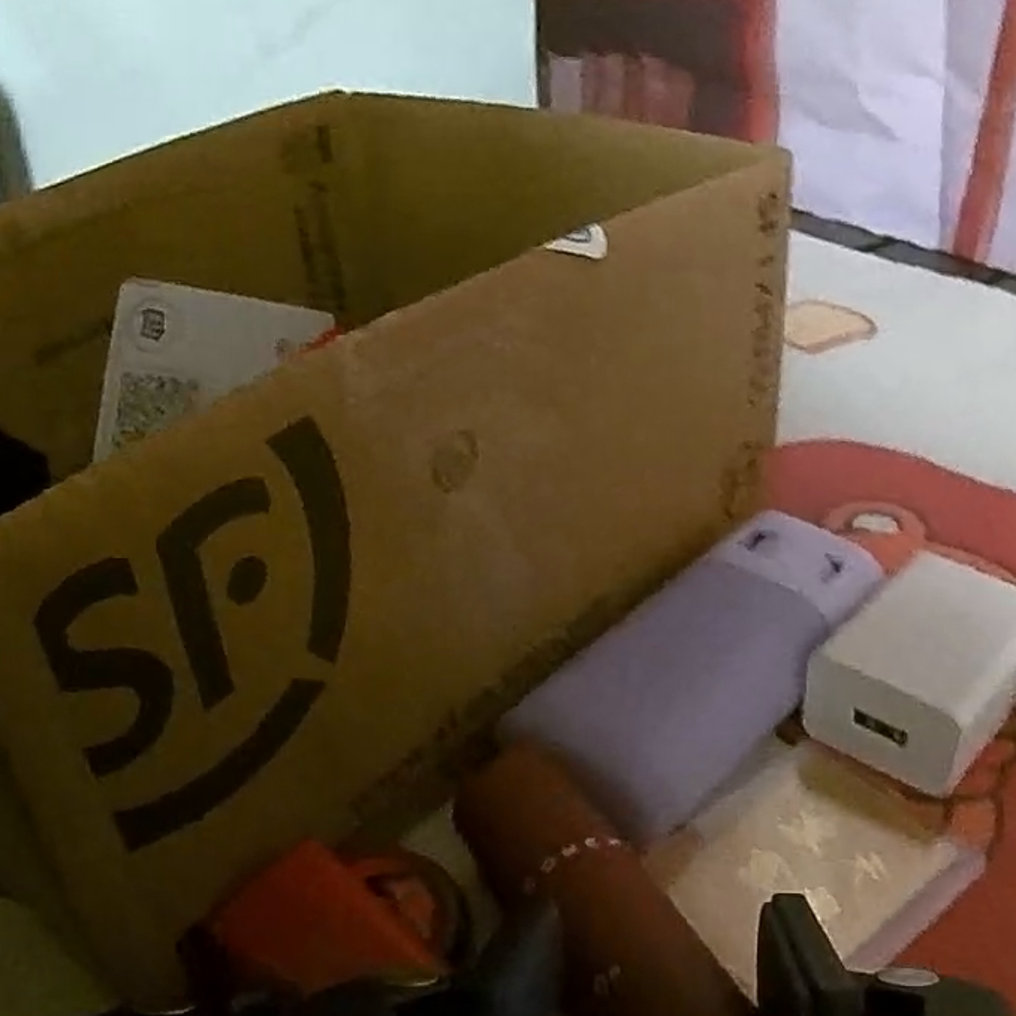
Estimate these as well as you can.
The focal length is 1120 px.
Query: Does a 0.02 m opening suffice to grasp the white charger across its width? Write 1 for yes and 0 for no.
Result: 0
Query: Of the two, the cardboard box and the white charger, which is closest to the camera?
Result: the cardboard box
